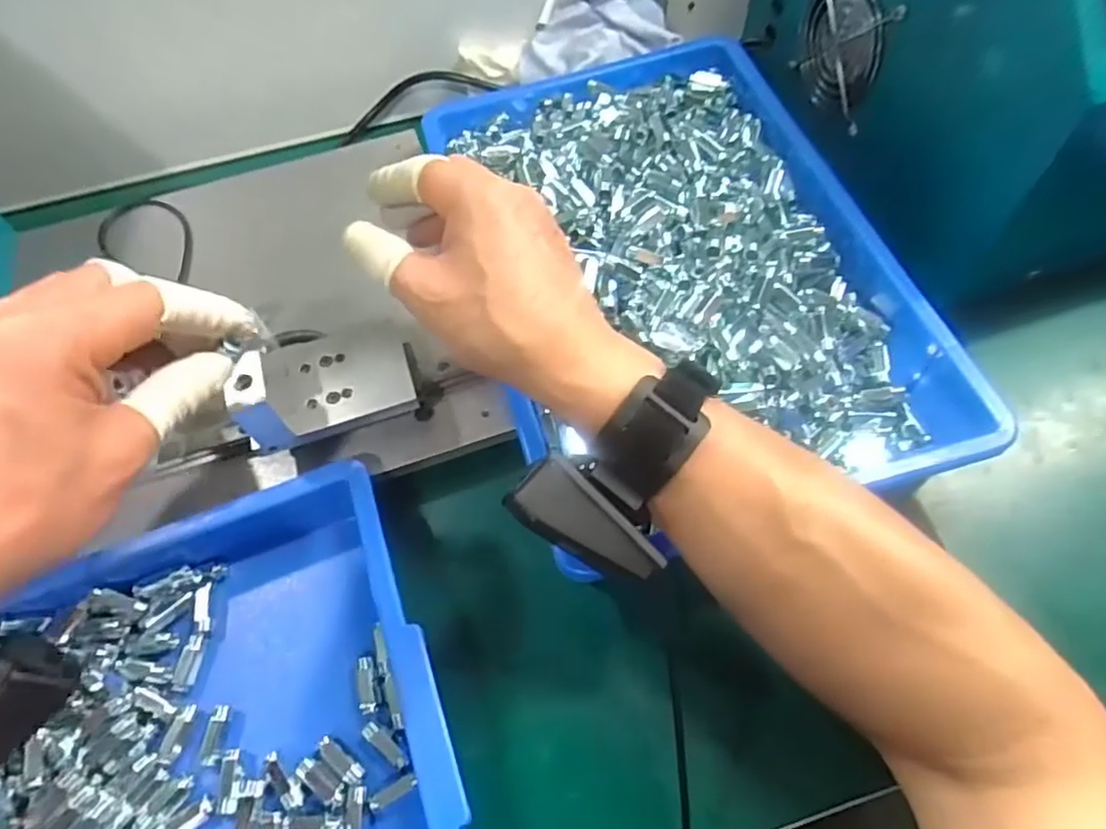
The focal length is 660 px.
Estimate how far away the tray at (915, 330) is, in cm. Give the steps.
Edges: (728, 38), (874, 491)
Physical size ≈ 30.4 cm
Size in the image = sqrt((874 - 728)^2 + (491 - 38)^2) = 476 px
Depth = focal length * physical size / size in the image = 660 * 30.4 / 476 = 42.2 cm
